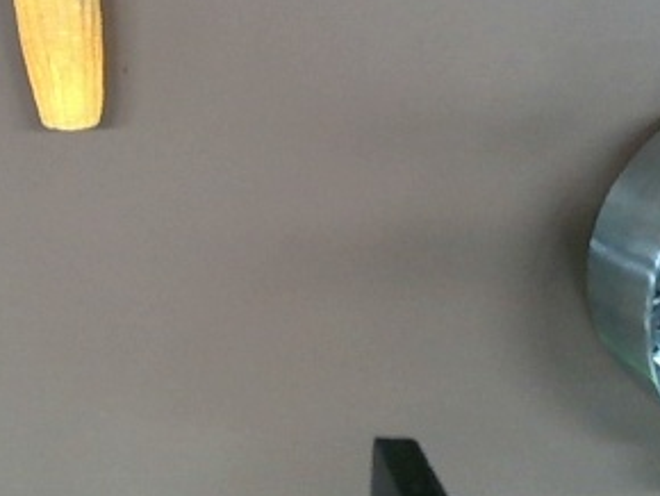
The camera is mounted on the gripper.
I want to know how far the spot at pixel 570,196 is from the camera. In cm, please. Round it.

60cm.

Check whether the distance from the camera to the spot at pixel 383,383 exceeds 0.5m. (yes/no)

Yes.

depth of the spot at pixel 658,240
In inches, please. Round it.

21in.

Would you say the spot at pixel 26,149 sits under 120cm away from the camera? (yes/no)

Yes.

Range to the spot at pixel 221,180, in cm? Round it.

56cm.

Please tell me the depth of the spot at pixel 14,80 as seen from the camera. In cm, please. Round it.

51cm.

